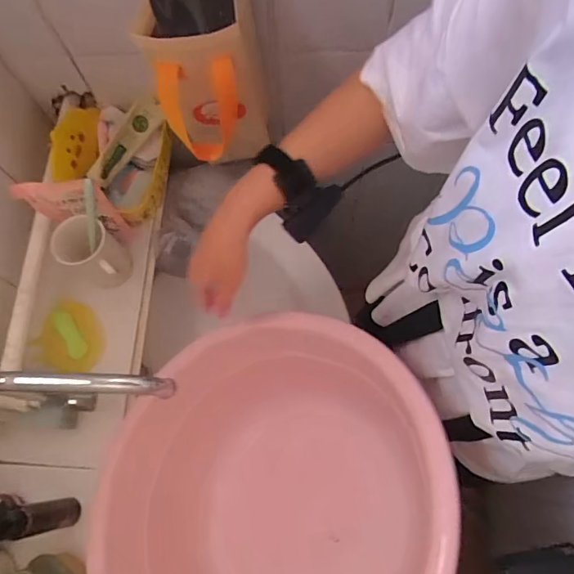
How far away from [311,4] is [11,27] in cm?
39.7

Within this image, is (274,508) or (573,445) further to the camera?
(274,508)

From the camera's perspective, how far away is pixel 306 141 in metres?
0.454

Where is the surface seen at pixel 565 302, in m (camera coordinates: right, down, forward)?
(0.163, 0.009, 0.270)

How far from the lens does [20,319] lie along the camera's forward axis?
0.626 m

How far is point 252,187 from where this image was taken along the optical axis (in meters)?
0.449

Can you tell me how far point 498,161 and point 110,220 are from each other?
0.552 m

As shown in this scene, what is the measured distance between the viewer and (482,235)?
320 mm

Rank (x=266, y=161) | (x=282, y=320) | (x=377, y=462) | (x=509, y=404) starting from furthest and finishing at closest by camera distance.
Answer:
(x=377, y=462) → (x=282, y=320) → (x=266, y=161) → (x=509, y=404)

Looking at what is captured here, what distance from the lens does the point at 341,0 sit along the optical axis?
569mm

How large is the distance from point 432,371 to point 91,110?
653 millimetres

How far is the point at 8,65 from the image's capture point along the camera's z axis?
0.656m

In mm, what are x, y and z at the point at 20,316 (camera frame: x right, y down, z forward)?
(-361, 39, 626)

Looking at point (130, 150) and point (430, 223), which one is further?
point (130, 150)

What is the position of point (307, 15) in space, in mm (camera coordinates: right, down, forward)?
(25, -342, 581)

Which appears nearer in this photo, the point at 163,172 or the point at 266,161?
the point at 266,161

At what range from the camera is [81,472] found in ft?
2.084

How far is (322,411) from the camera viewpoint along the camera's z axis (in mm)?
674

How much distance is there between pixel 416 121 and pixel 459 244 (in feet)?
0.337

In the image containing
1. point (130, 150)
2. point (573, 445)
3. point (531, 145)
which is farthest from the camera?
point (130, 150)

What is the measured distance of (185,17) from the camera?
572 mm

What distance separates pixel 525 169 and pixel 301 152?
0.754 ft

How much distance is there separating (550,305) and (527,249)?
0.122ft
